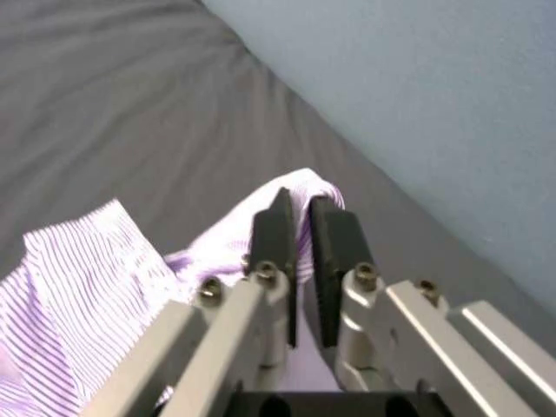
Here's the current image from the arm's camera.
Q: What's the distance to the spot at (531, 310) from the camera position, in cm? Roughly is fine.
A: 38 cm
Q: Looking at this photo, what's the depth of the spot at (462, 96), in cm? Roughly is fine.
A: 35 cm
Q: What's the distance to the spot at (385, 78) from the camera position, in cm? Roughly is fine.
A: 41 cm
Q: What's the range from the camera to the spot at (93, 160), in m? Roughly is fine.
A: 0.36 m
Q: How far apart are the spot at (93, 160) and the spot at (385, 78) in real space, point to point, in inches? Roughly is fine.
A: 16 in
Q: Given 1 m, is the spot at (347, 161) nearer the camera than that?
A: yes
